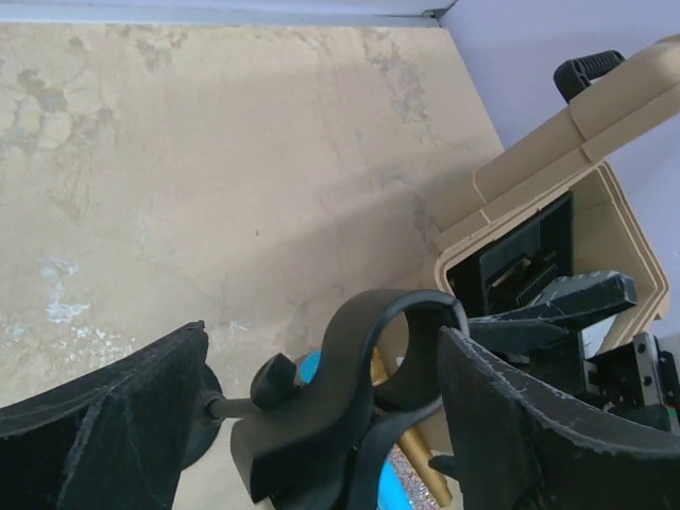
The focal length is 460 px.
The range from the camera to the spot at (126,429) is 9.2 cm.
The spot at (71,284) is at a depth of 40.8 cm.
The straight-line distance between the spot at (71,284) and the spot at (652,228) is 81.8 cm.
The camera depth at the spot at (219,362) is 45.9 cm.
Going straight from the spot at (73,310) to the spot at (219,362) covers 14.0 cm.
The spot at (652,228) sits deeper in the scene than the spot at (73,310), by 32.6 cm.
In camera coordinates, the spot at (164,311) has a depth of 44.4 cm.
The spot at (355,222) sits 60.9 cm from the camera.
